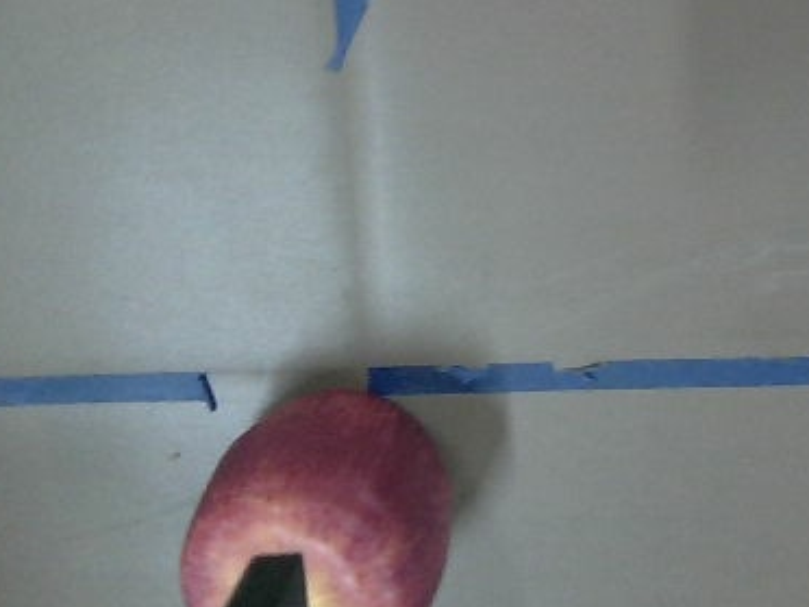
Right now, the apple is 12.8cm from the gripper tips.
